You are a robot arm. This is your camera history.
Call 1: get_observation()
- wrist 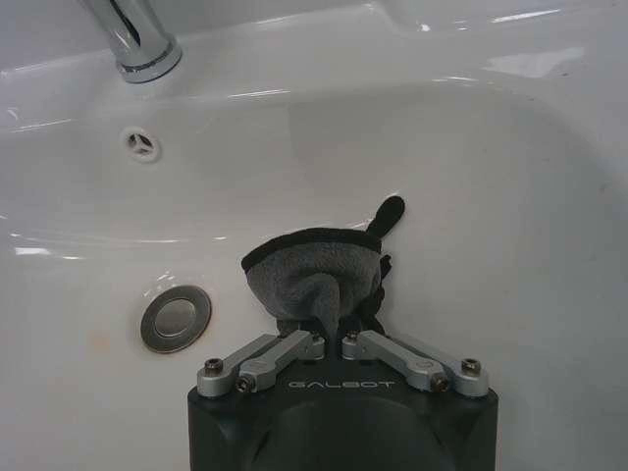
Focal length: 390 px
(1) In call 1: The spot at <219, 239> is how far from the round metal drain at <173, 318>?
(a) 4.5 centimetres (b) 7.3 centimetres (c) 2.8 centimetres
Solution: (b) 7.3 centimetres
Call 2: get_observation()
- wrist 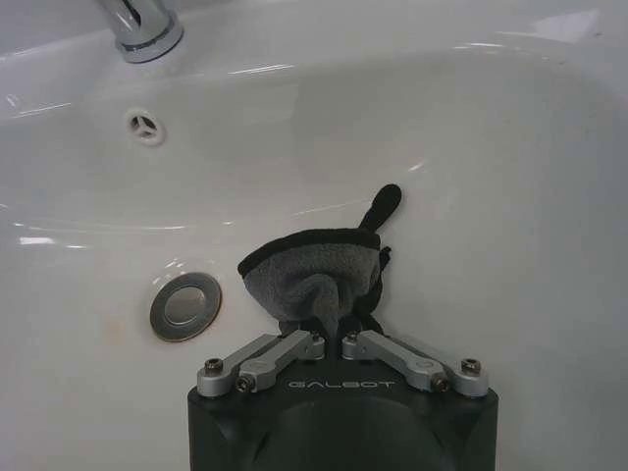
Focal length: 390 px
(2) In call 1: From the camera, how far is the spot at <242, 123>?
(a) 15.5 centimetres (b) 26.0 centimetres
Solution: (b) 26.0 centimetres
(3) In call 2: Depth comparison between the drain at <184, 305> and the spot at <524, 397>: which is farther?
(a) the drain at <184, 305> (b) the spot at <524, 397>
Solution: (a) the drain at <184, 305>
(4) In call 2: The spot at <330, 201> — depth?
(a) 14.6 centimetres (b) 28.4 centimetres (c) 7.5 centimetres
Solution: (b) 28.4 centimetres
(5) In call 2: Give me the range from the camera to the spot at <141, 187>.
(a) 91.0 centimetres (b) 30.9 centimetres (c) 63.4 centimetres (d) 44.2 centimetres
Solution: (b) 30.9 centimetres
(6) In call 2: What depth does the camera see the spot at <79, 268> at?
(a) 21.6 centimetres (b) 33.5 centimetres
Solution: (b) 33.5 centimetres
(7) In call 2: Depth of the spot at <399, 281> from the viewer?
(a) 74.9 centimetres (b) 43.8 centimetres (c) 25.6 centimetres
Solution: (c) 25.6 centimetres
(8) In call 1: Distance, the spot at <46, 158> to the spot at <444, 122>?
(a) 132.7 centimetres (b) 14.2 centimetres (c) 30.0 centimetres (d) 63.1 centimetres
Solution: (c) 30.0 centimetres
